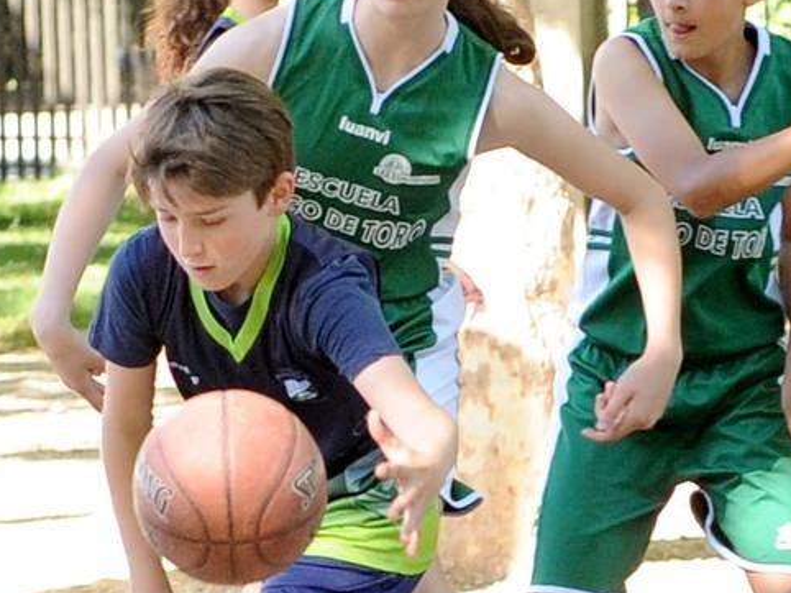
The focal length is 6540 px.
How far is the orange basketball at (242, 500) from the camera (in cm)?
982.1
